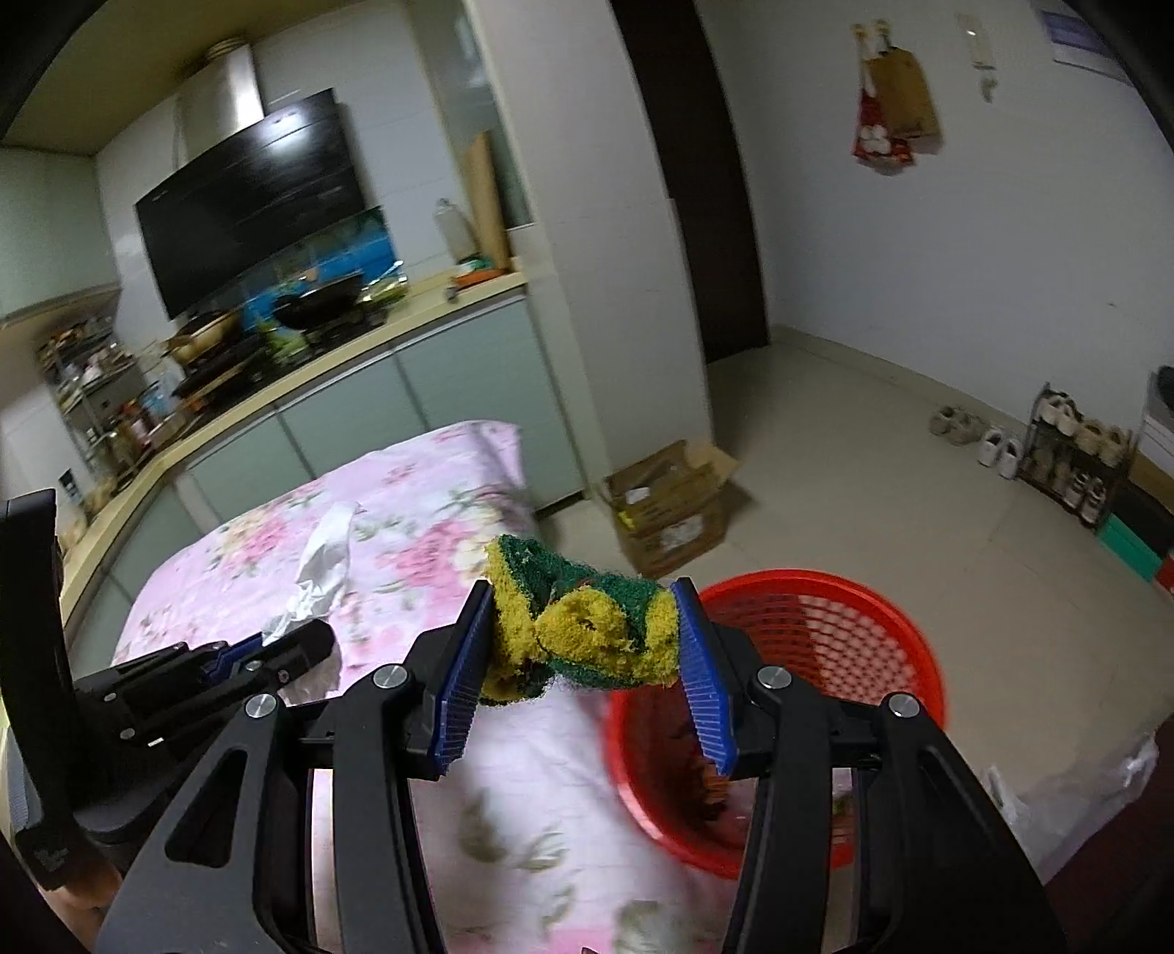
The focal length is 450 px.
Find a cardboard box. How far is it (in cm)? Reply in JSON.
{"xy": [666, 501], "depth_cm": 106.7}
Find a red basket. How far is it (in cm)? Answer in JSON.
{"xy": [837, 634], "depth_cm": 27.8}
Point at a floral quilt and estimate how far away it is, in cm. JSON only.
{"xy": [536, 859], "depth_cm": 16.2}
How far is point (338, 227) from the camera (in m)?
1.250
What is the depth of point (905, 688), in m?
0.213
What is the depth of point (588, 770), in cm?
20.5
